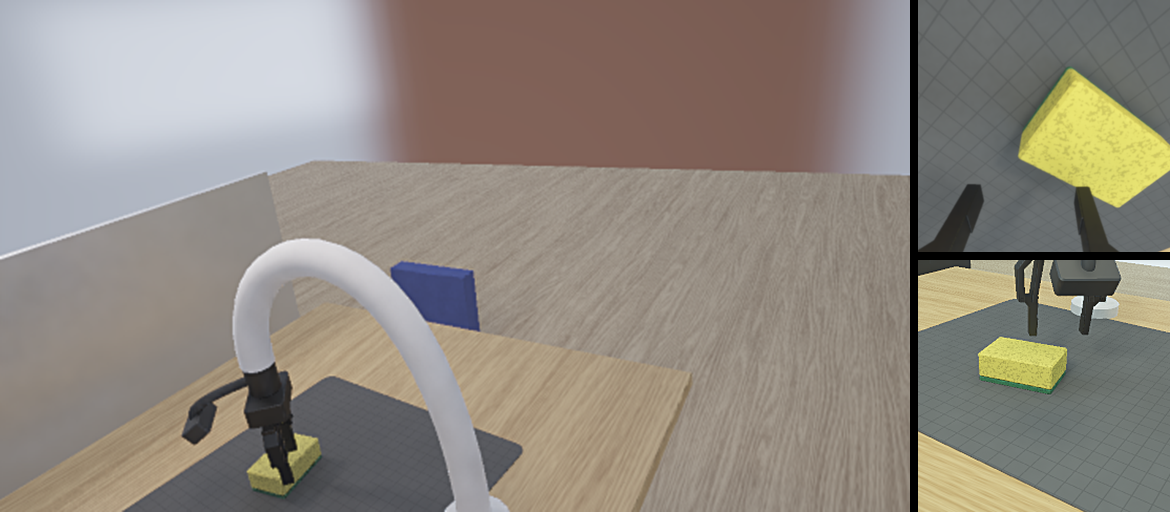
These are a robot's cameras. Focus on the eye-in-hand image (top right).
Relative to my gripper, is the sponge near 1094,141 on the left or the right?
right
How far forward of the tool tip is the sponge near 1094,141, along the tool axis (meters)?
approx. 0.013 meters
